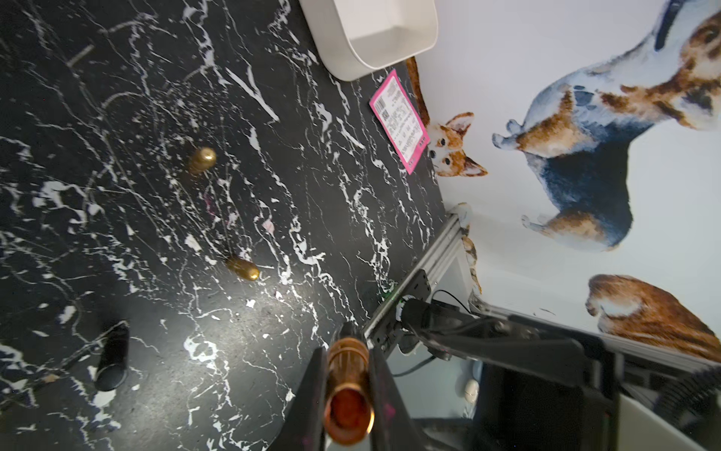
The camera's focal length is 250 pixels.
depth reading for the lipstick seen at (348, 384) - 8 cm.
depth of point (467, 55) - 50 cm.
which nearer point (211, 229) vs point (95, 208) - Point (95, 208).
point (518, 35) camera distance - 43 cm.
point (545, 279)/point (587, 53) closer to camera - Point (587, 53).
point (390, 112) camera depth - 50 cm.
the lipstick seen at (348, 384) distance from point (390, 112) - 50 cm.
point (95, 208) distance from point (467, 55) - 61 cm.
